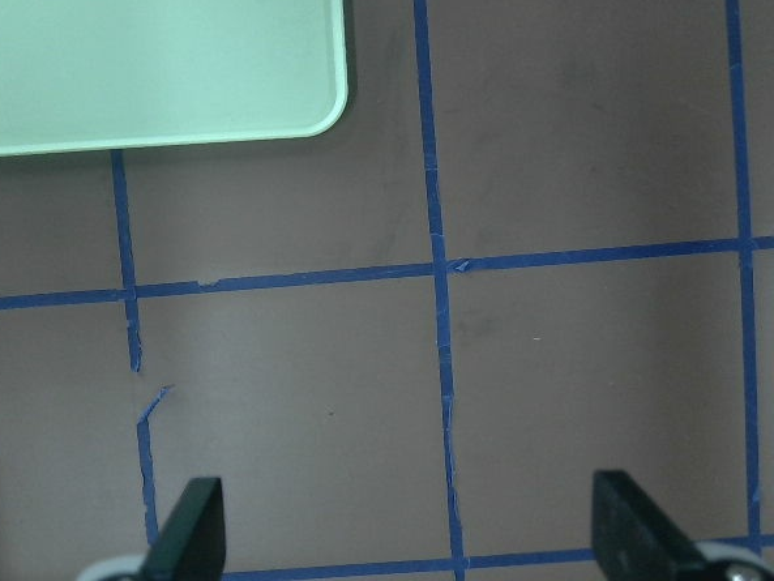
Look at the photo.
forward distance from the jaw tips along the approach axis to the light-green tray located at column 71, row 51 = 32.3 cm.
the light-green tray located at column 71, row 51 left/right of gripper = Left.
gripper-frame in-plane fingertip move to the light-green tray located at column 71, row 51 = Left: 23.6 cm, then up: 19.2 cm.
